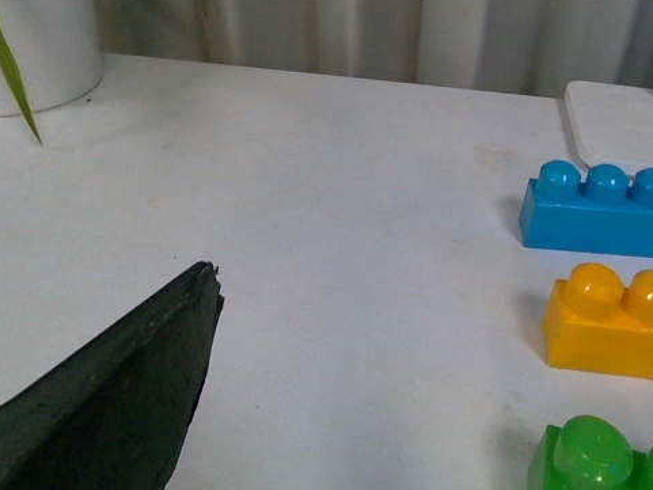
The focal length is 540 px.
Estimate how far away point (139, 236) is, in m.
0.37
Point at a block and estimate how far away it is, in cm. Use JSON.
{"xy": [599, 215], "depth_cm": 35.5}
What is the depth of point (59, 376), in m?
0.07
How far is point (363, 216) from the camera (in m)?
0.40
